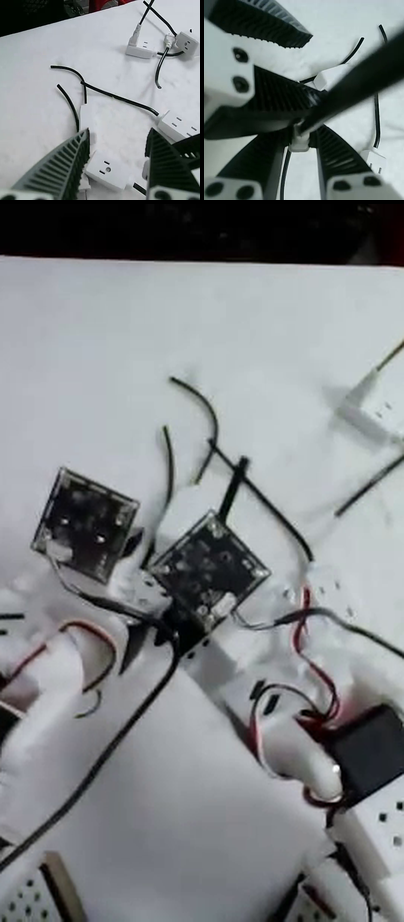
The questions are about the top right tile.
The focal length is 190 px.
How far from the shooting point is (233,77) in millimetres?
61

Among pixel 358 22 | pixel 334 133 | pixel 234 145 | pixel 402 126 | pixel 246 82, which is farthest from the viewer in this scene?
pixel 358 22

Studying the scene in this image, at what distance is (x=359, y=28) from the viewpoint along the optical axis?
304 mm

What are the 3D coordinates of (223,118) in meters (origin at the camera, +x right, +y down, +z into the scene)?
(-0.026, 0.006, 0.062)

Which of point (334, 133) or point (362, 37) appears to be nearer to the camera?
point (334, 133)

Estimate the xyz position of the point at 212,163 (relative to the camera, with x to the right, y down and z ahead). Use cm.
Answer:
(-9.8, 6.8, 20.6)

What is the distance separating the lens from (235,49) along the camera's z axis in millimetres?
66

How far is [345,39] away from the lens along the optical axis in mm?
291

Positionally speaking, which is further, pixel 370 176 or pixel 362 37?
pixel 362 37

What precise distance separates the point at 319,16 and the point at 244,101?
0.273 m

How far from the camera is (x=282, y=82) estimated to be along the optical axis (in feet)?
0.268

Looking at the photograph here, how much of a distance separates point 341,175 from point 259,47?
0.728 feet

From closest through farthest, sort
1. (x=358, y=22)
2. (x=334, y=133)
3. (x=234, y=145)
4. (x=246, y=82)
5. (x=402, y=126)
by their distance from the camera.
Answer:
(x=246, y=82), (x=334, y=133), (x=234, y=145), (x=402, y=126), (x=358, y=22)

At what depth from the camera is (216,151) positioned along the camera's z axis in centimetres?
21.0

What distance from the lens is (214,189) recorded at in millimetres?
72

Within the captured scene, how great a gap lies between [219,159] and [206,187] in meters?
0.150

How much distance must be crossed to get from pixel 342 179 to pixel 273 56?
0.700 ft

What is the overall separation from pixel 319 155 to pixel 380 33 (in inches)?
10.88

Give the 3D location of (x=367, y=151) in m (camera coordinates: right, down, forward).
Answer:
(0.076, 0.062, 0.226)

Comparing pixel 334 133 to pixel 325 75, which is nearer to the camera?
pixel 334 133

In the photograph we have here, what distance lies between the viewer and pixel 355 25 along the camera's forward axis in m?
0.304

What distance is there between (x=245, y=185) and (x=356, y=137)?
7.67 inches

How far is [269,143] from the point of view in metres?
0.107
